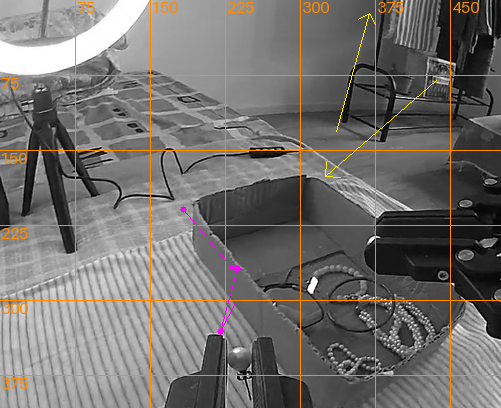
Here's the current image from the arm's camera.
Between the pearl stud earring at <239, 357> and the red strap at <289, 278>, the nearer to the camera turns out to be the pearl stud earring.
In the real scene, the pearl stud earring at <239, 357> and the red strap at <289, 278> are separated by 0.193 m, point to point.
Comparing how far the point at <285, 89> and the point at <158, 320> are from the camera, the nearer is the point at <158, 320>.
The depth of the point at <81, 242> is 0.422 m.
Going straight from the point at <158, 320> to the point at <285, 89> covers 1.942 m.
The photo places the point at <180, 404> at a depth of 0.080 m.
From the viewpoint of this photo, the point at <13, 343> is 0.275 m away.
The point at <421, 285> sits 0.344 m from the camera.
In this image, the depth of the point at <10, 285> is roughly 0.340 m.
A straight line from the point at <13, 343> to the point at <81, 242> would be 0.169 m long.
